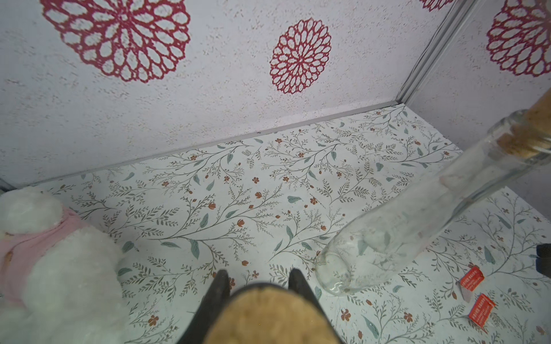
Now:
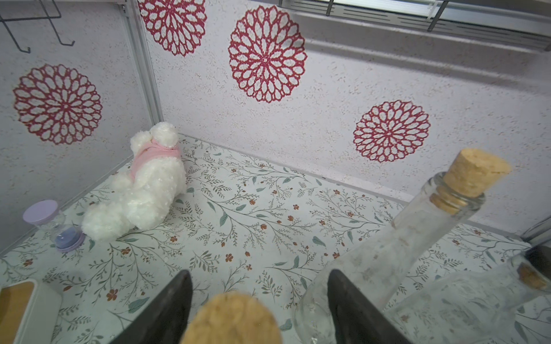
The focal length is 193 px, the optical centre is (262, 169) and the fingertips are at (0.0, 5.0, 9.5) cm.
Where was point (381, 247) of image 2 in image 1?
[428, 201]
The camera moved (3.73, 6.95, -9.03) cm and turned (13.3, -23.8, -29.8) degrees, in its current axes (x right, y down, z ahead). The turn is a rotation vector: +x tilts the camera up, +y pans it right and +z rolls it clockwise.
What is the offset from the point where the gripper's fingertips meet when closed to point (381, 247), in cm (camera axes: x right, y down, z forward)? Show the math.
Match in image 1: (428, 201)
Lens distortion: small
With the camera's turn undone = (428, 201) rotated by (-13.3, 23.8, 29.8) degrees = (619, 492)
Disparity in y = 492 - 247 = 245 px
Pixels from centre = 492 - 169 = 323 px
Depth = (focal length · move down - pixels from centre · move ahead) / disparity = (193 · 6.95 - 323 · (-9.03)) / 245 = (1341.35 - (-2916.69)) / 245 = 4258.04 / 245 = 17.4 cm
Right of the camera ≈ 10.8 cm
Down from the camera ≈ 6.6 cm
From the fingertips = (right, down, depth) - fingertips = (10.8, 6.6, 17.4) - (0.0, 5.0, 9.5) = (10.8, 1.6, 7.9) cm
Between the fingers? no
